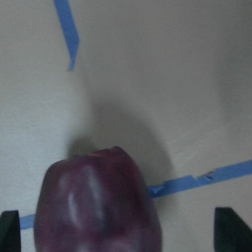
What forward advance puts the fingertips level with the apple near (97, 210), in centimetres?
1.1
